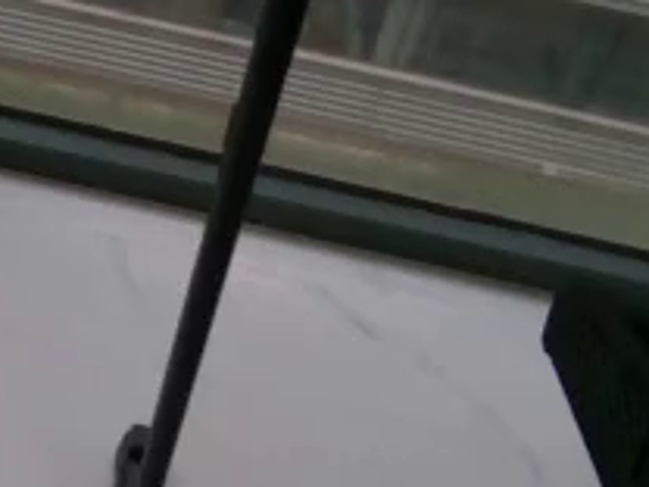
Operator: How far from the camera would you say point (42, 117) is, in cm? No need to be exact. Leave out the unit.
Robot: 158
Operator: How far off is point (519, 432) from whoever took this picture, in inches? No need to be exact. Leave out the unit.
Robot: 55
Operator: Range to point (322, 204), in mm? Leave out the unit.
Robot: 1617
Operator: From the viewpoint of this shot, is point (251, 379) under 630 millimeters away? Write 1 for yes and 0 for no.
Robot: 0
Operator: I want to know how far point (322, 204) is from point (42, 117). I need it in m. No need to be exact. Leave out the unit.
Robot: 0.46
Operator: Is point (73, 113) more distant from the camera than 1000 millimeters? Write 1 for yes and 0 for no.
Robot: 1
